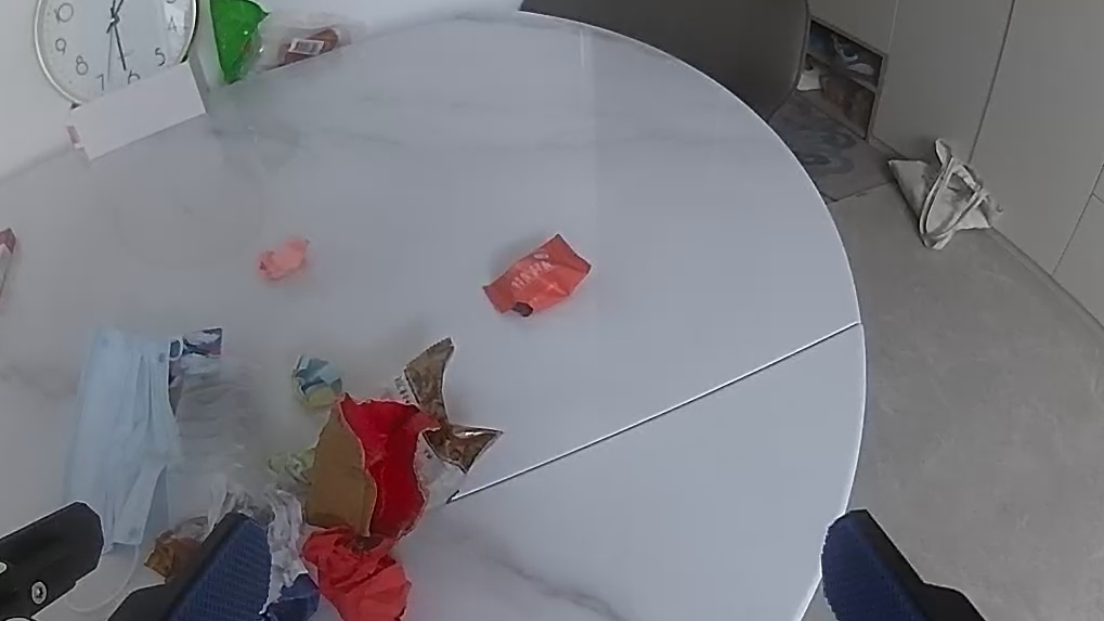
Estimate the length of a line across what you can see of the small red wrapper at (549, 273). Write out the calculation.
Real size ≈ 7.2 cm
Edges: (501, 312), (576, 252)
Apparent size = sqrt((576 - 501)^2 + (312 - 252)^2) = 96 px
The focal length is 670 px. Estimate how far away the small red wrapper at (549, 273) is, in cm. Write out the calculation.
Depth = focal length * real size / apparent size = 670 * 7.2 / 96 = 50.2 cm
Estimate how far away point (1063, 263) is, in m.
1.440
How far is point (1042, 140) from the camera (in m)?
1.368
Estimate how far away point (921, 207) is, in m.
1.713
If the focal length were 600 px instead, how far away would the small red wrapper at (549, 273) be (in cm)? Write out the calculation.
Depth = focal length * real size / apparent size = 600 * 7.2 / 96 = 45.0 cm
